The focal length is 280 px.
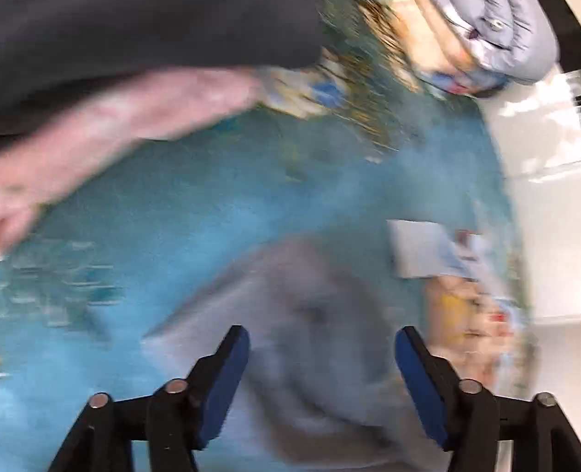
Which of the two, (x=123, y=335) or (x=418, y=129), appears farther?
(x=418, y=129)

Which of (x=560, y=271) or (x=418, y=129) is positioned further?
(x=560, y=271)

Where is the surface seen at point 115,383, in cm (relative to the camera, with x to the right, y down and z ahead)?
(-12.4, 9.8, 15.0)

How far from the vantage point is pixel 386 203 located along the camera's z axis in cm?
37.9

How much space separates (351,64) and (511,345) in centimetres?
55.9

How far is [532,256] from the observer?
1186mm

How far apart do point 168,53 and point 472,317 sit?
0.484 m

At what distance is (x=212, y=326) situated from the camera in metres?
0.202

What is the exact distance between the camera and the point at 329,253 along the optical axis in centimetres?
29.4

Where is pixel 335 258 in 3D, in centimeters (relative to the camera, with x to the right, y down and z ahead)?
(4.8, 2.3, 29.9)

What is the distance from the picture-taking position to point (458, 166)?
621mm

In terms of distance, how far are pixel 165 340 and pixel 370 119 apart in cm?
39.5

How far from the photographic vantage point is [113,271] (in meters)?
0.169

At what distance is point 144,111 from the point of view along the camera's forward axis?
0.178 metres

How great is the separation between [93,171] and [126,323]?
112 mm

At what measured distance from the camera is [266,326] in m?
0.228

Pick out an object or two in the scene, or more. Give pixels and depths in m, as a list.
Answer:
- teal floral blanket [177,216]: 0.206 m
- grey sweatpants [315,322]: 0.251 m

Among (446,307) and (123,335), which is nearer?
(123,335)
